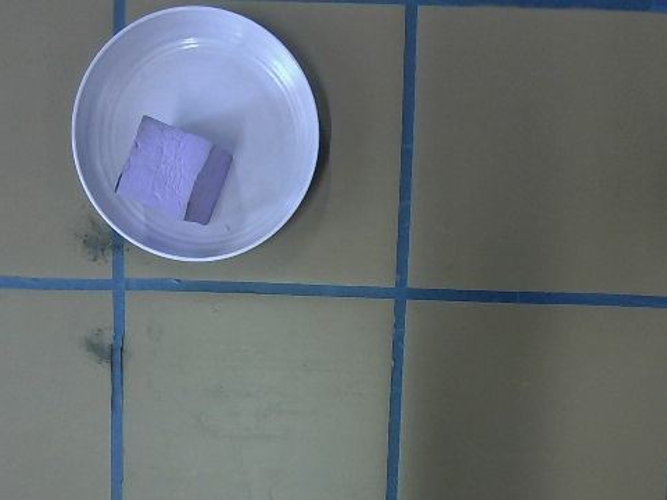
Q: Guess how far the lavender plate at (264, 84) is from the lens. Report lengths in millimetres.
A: Depth: 525 mm.
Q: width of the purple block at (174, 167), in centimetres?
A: Approximately 7.6 cm.
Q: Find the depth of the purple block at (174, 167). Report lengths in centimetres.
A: Approximately 47.5 cm.
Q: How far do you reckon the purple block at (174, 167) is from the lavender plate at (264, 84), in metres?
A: 0.112 m
